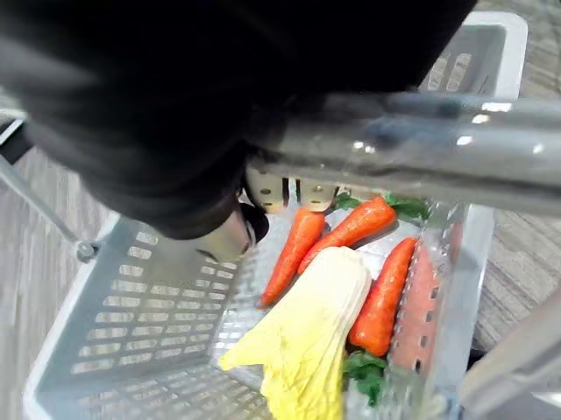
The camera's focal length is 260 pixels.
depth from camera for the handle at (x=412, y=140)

That's 2.0 inches.

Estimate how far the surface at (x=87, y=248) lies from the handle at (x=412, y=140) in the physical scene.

Approximately 10.2 inches.

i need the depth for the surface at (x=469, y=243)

About 4.9 inches.

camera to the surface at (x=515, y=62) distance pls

6.1 inches.

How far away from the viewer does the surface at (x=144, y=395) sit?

I'd say 9.7 inches.

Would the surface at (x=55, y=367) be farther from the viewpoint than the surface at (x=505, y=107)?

Yes.

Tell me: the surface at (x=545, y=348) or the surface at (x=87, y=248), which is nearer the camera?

The surface at (x=545, y=348), it seems.

